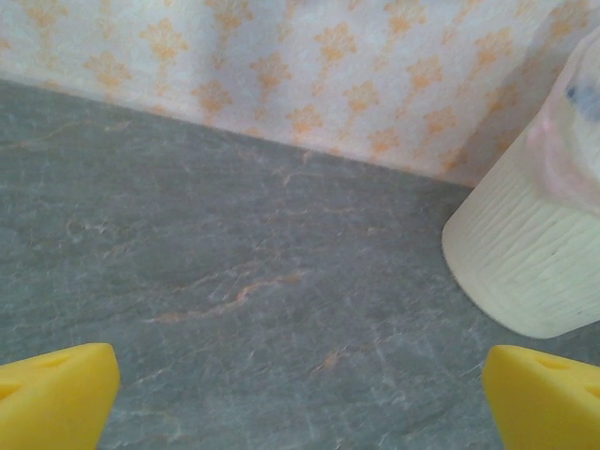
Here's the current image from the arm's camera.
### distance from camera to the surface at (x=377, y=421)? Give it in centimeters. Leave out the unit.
35.1

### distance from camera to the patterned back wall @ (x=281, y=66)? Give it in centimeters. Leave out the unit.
50.9

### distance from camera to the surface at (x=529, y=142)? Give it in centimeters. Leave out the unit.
40.2

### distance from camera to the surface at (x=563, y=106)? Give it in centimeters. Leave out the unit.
36.3

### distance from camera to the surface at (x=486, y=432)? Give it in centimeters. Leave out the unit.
38.0

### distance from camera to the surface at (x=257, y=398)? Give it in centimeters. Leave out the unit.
32.9

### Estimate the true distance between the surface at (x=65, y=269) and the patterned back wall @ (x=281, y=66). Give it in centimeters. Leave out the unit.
36.7

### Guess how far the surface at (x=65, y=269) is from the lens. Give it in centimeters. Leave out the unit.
34.4

